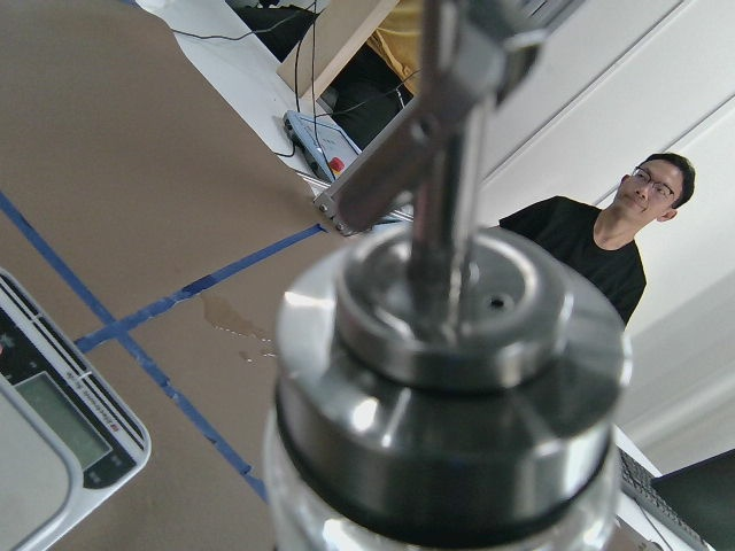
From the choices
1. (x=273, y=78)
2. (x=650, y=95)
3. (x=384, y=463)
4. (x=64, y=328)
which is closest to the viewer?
(x=384, y=463)

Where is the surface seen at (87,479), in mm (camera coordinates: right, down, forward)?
(-134, 98, 253)

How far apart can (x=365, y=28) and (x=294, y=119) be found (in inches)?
13.54

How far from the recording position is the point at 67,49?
1.726ft

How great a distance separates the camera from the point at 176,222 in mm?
472

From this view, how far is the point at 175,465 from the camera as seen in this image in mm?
317

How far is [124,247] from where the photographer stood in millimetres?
406

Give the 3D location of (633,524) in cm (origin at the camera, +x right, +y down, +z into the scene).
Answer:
(51.0, 48.4, 102.2)

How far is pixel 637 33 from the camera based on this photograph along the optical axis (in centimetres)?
217.5

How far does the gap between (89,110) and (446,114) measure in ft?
1.57

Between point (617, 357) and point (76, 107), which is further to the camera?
point (76, 107)

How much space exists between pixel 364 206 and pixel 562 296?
5.4 centimetres

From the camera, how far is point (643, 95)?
2219 mm

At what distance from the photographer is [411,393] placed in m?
0.12

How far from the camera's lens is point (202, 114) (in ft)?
2.12

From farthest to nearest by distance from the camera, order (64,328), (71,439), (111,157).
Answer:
(111,157)
(64,328)
(71,439)

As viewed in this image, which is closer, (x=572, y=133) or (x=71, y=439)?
(x=71, y=439)

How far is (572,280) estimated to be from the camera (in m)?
0.14

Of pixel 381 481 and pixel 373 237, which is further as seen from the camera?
pixel 373 237

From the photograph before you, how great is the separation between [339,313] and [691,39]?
100.61 inches

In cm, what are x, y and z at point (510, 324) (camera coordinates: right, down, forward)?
(3.2, 1.1, 12.0)

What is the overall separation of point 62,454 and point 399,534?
190mm
